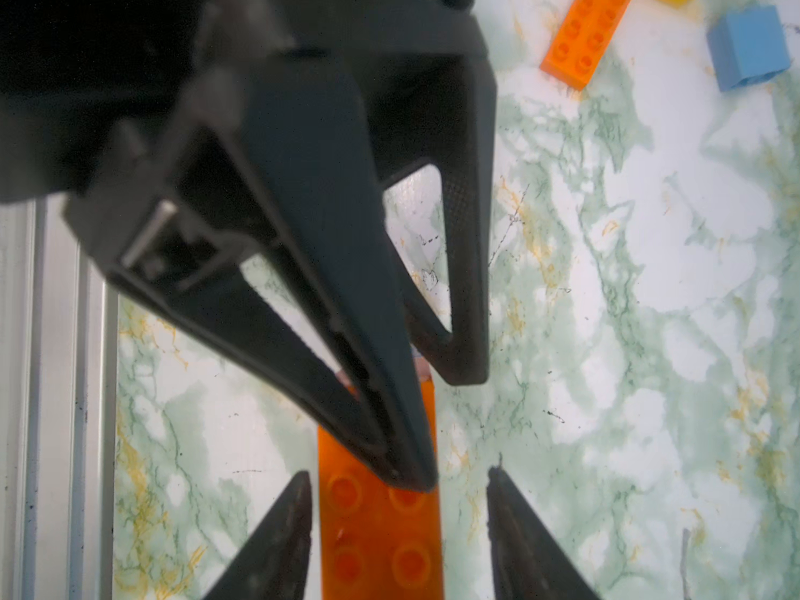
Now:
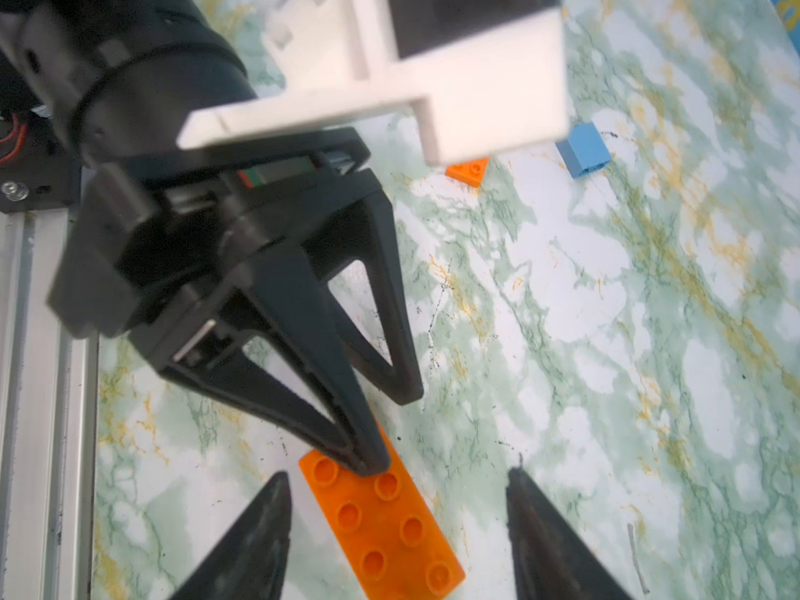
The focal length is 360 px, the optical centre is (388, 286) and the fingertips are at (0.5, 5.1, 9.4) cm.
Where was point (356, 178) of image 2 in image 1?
[455, 20]
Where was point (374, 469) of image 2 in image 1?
[411, 484]
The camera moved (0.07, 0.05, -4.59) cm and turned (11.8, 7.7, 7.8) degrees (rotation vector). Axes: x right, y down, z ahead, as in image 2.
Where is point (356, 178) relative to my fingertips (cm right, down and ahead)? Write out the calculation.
Same point in image 1: (455, 20)
Lens distortion: small
With the camera's turn undone = (455, 20) rotated by (-11.8, -7.7, -7.8) degrees = (374, 120)
Shift in y = 120 − 178 = -58 px
Pixels from centre = 120 − 286 = -166 px
Depth = (focal length × move down − pixels from centre × move ahead) / shift = (360 × 0.05 − (-166) × (-4.59)) / (-58) = (18 − 761.94) / (-58) = -743.94 / (-58) = 12.8 cm
Right of the camera ≈ -1.2 cm
Down from the camera ≈ -3.6 cm
Offset = (right, down, depth) − fingertips = (-1.2, -3.6, 12.8) − (0.5, 5.1, 9.4) = (-1.7, -8.7, 3.4) cm
Between the fingers? no
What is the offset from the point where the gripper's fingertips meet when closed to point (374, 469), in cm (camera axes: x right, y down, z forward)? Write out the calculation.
Same point in image 1: (411, 484)
Lens distortion: small
With the camera's turn undone = (411, 484) rotated by (-11.8, -7.7, -7.8) degrees = (399, 590)
Shift in y = 590 − 469 = 121 px
Pixels from centre = 590 − 286 = 304 px
Depth = (focal length × move down − pixels from centre × move ahead) / shift = (360 × 0.05 − 304 × (-4.59)) / 121 = (18 − (-1395.36)) / 121 = 1413.36 / 121 = 11.7 cm
Right of the camera ≈ -0.5 cm
Down from the camera ≈ 5.5 cm
Offset = (right, down, depth) − fingertips = (-0.5, 5.5, 11.7) − (0.5, 5.1, 9.4) = (-1.0, 0.4, 2.3) cm
Between the fingers? no
